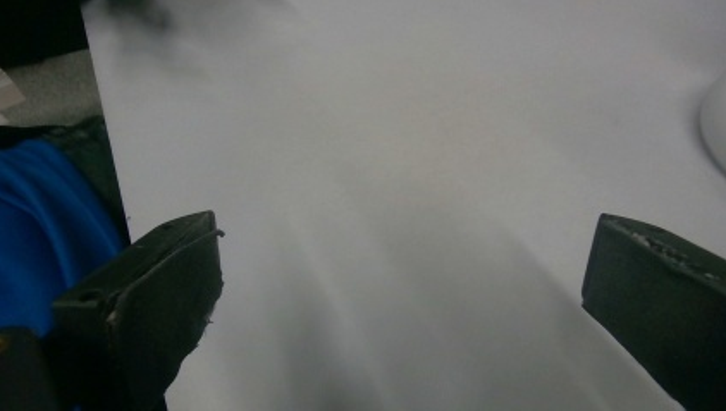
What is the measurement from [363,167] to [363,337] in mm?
87

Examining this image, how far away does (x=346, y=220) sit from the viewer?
0.175m

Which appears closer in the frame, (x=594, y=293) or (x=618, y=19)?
(x=594, y=293)

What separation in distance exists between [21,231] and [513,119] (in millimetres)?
289

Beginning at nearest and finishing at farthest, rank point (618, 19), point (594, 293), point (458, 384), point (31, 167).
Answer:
point (594, 293)
point (458, 384)
point (31, 167)
point (618, 19)

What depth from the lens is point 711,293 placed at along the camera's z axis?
61 millimetres

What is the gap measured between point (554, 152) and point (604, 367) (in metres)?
0.108

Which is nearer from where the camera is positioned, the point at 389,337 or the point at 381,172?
the point at 389,337

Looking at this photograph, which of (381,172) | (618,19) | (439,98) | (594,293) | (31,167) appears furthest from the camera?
(618,19)

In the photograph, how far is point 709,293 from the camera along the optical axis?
0.061 m

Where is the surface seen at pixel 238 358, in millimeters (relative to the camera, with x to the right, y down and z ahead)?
(-47, 57, 139)

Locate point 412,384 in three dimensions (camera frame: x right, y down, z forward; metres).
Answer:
(0.017, 0.063, 0.132)

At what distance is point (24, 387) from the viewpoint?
4.7 cm

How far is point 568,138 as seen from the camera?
0.203 meters

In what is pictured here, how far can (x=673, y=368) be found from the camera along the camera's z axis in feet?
0.224

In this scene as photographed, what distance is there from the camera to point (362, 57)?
25.4 cm

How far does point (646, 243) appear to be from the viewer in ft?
0.238

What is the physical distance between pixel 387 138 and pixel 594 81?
139 mm

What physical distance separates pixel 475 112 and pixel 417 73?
0.050m

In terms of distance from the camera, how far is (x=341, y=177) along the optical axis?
0.191 metres

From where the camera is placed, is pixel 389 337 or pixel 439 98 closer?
pixel 389 337

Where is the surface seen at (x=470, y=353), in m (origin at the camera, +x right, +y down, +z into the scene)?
(0.040, 0.055, 0.138)

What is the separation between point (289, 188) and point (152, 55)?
0.546 feet
